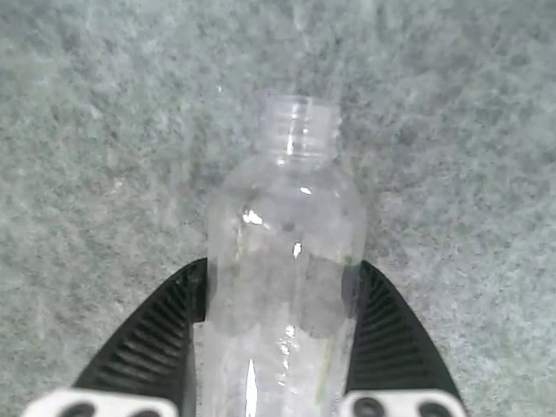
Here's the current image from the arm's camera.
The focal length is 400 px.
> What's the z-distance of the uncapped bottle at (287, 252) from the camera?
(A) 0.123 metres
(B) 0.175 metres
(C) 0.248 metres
(A)
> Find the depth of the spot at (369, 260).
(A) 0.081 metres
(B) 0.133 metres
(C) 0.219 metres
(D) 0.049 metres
(B)
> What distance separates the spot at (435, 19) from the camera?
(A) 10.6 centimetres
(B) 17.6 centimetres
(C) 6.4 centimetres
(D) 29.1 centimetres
(A)
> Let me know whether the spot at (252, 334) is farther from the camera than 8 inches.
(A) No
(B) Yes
(A)
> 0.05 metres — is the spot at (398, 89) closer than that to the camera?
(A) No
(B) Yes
(A)
